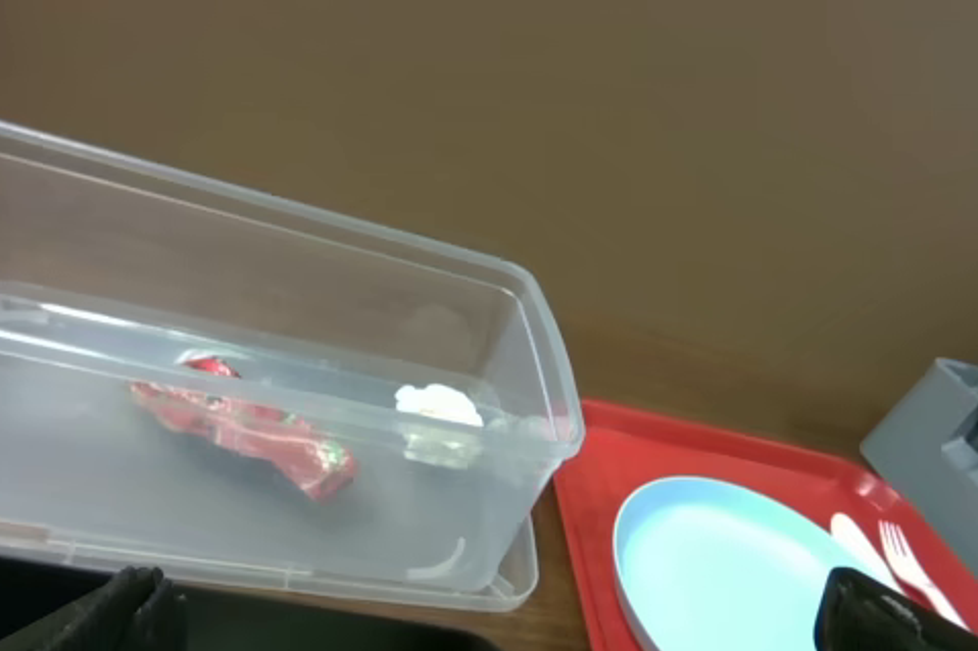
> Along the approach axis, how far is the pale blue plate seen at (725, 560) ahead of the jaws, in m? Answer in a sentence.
Measured along the approach axis, the fingertips are short of the pale blue plate seen at (725, 560) by 0.230 m.
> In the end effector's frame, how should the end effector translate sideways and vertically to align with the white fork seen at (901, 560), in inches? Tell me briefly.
Go 10.6 in to the right and 9.4 in down.
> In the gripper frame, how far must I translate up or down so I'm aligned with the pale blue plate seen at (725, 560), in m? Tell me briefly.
Shift 0.201 m down.
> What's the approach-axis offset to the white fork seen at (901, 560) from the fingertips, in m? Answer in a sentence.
The along-axis distance from the fingertips to the white fork seen at (901, 560) works out to 0.271 m.
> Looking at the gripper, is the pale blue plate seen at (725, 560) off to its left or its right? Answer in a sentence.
To reach the pale blue plate seen at (725, 560), the hand has to go right.
